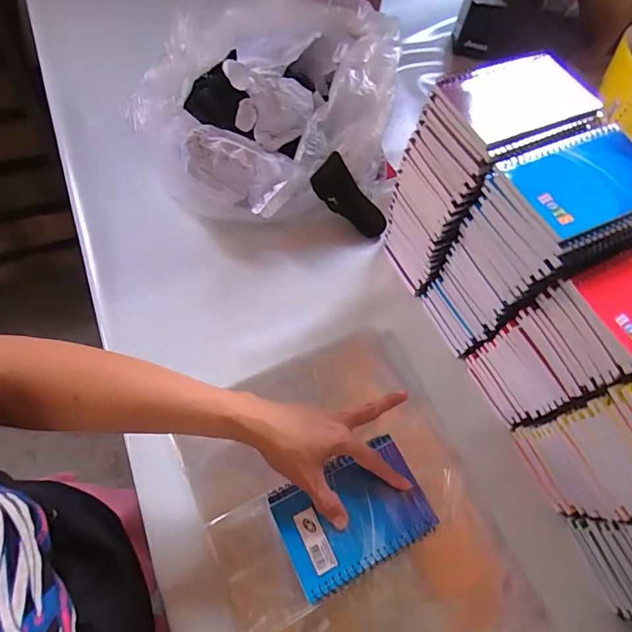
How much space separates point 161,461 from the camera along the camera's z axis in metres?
0.44

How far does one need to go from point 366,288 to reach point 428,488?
23.9 cm

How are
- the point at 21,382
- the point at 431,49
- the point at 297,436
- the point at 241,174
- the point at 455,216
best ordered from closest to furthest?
1. the point at 21,382
2. the point at 297,436
3. the point at 455,216
4. the point at 241,174
5. the point at 431,49

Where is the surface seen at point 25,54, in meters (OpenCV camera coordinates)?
(-0.601, -0.541, 0.909)

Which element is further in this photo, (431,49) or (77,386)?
(431,49)

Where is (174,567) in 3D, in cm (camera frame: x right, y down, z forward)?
(-13.4, 23.7, 41.5)

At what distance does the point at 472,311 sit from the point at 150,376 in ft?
1.10

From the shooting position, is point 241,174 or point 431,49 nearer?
point 241,174

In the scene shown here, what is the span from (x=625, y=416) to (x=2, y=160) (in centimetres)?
131.7

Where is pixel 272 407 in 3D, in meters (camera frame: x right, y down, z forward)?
(-0.038, 0.078, 0.377)

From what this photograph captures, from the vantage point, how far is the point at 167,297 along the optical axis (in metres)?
0.53

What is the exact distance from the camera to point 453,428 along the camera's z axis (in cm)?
48.7

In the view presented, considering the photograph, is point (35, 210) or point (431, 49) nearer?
point (431, 49)

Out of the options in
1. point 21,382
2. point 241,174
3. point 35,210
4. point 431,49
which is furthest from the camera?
point 35,210

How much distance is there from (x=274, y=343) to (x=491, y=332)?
0.792ft

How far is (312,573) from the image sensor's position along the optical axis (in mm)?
368

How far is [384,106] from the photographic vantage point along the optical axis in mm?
550

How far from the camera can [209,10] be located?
53.0cm

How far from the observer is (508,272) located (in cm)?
39.0

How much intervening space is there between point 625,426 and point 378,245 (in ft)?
1.14

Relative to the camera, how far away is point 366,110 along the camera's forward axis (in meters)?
0.55

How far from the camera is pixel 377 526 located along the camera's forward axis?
388mm

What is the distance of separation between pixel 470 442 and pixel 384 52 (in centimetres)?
47.3
